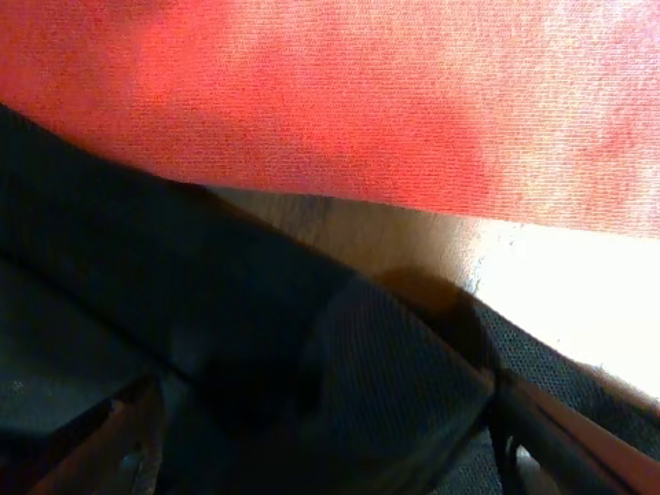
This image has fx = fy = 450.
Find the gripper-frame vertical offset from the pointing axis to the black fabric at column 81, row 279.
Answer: 2.4 cm up
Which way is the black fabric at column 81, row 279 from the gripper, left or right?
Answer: Left
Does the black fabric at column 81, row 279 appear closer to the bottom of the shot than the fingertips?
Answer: No
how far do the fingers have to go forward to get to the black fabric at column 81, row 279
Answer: 1.2 cm
